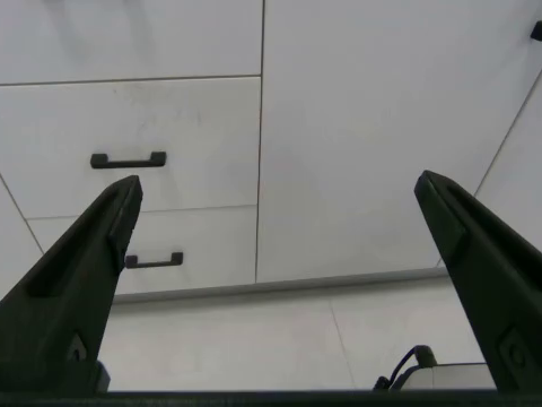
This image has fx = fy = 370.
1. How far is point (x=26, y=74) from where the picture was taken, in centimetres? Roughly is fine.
43 cm
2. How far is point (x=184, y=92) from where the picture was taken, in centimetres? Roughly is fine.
47 cm
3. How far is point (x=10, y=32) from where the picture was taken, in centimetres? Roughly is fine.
40 cm
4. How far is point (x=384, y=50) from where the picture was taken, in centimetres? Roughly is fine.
48 cm
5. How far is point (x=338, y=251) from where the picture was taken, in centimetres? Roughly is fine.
73 cm
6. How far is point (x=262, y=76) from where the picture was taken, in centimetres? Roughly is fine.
48 cm
